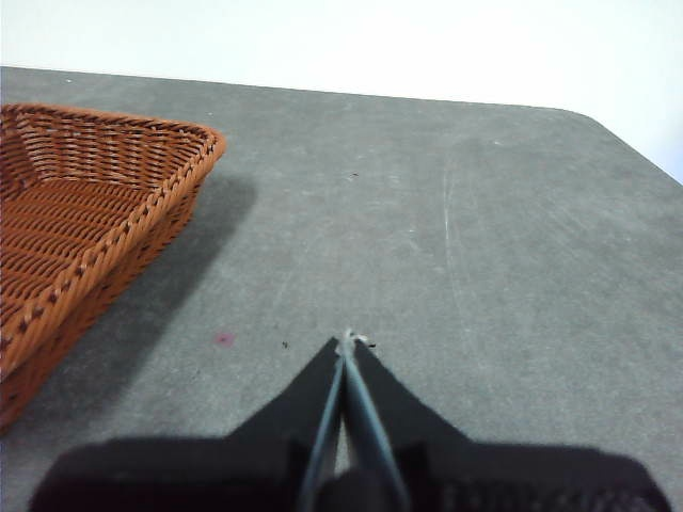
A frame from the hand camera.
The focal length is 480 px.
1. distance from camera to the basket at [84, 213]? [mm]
365 mm
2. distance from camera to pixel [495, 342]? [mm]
310 mm
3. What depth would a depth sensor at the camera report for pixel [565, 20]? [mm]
659 mm
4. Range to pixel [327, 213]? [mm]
423 mm
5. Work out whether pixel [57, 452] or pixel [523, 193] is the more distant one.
pixel [523, 193]
